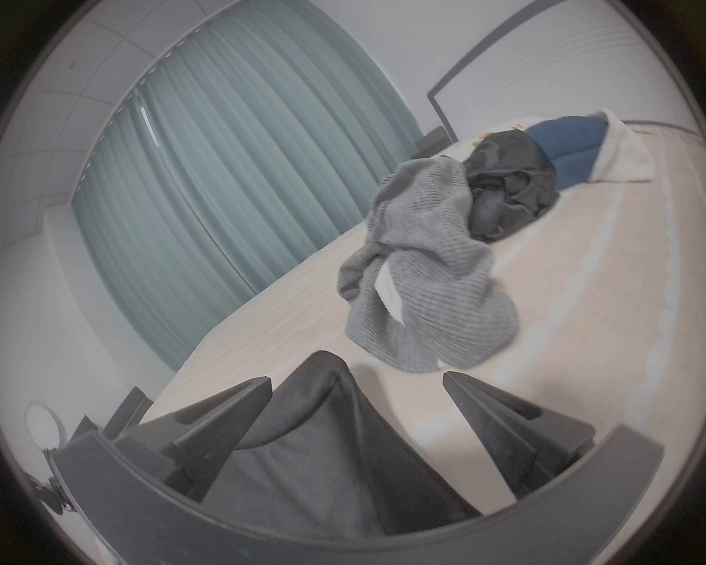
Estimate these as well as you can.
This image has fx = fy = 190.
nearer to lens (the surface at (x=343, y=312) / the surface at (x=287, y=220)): surface at (x=343, y=312)
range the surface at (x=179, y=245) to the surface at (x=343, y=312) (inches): 66.1
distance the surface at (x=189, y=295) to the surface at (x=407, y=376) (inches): 73.6
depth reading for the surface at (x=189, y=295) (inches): 52.1
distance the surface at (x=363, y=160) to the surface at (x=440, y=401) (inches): 55.3
